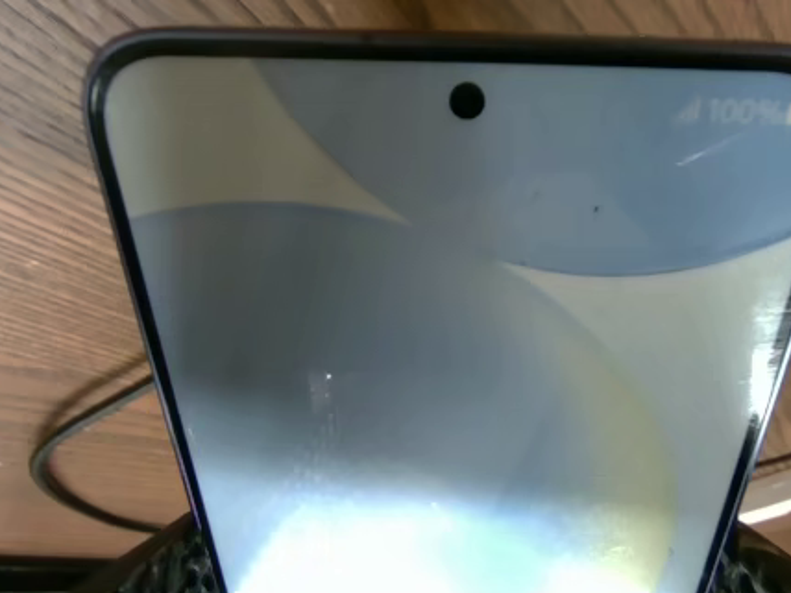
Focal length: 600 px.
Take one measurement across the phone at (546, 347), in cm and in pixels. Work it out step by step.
True size ~ 7.4 cm
Edge pixels: (148, 347), (790, 347)
Size in the image = 790 - 148 = 642 px
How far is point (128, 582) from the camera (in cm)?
6.8
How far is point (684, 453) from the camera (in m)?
0.07
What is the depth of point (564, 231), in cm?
6.2
